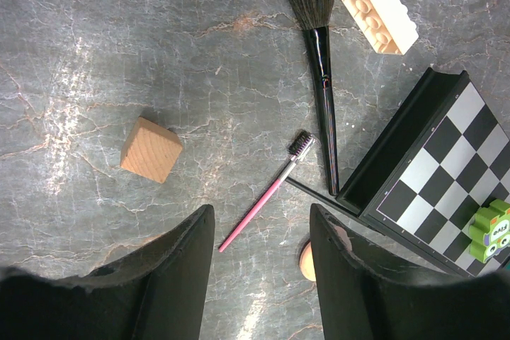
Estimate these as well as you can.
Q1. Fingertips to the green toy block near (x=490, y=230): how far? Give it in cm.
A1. 32.7 cm

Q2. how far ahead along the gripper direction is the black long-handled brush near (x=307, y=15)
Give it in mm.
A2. 145 mm

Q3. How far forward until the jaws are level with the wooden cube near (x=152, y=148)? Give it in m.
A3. 0.055 m

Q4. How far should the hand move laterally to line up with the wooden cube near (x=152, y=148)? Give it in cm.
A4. Left by 6.9 cm

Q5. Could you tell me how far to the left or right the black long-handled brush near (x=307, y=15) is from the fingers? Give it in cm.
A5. Right by 3.3 cm

